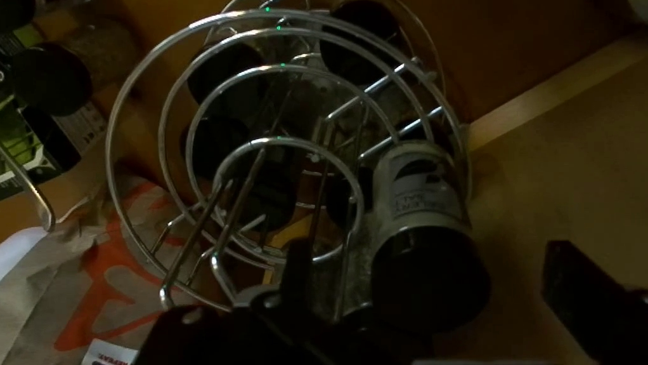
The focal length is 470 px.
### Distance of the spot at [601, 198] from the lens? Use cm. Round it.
Approximately 25cm.

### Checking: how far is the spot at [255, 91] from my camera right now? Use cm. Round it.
Approximately 28cm.

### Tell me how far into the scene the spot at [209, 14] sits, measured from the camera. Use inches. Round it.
Approximately 14in.

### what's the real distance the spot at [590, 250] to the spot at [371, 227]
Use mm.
Approximately 111mm.

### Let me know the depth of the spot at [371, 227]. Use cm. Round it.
Approximately 23cm.

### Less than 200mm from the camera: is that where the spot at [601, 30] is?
No.

